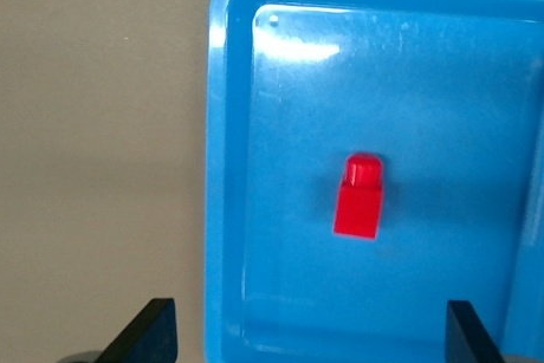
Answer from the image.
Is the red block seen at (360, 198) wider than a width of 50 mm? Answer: no
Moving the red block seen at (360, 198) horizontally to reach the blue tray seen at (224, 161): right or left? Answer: left
